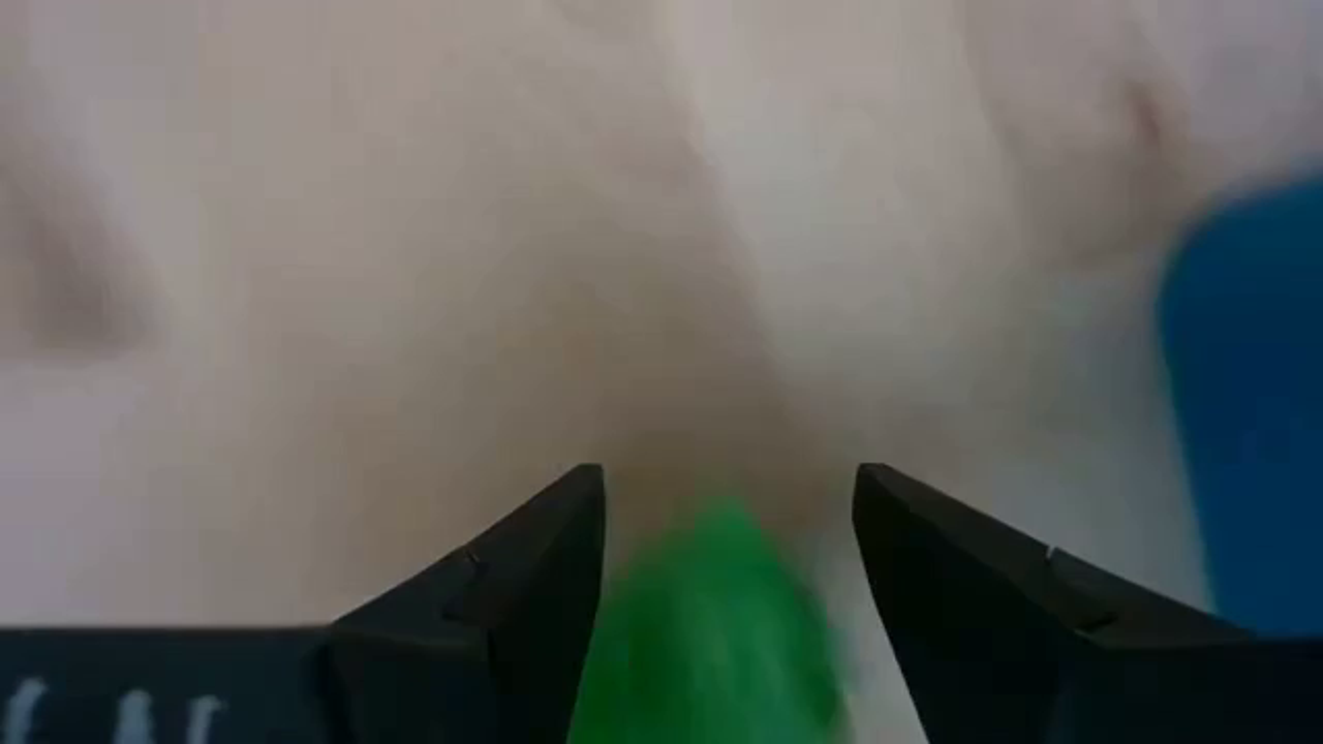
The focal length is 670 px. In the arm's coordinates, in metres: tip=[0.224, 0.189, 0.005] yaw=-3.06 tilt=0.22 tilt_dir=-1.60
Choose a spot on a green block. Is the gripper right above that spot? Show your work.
Green block: at (712, 600)
Where the gripper would land: (723, 473)
Offset right in the image ≈ -0.002 m
Offset up in the image ≈ -0.021 m
Image right, in the arm's axes = (cos(yaw), sin(yaw)) = (cos(-3.06), sin(-3.06)) = (-0.997, -0.082)
Image up, in the arm's axes = (-sin(yaw), cos(yaw)) = (0.082, -0.997)
Move = offset right × image right + offset up × image up = -0.002 × (-0.997, -0.082) + (-0.021) × (0.082, -0.997) = (0.000, 0.021) m
Goal = tip + move = (0.224, 0.189) + (0.000, 0.021) = (0.224, 0.210) m
Distance to move = √(0.000² + 0.021²) = 0.021 m
Lined up (within 0.02 m)? 0.021 ≥ 0.02, so no
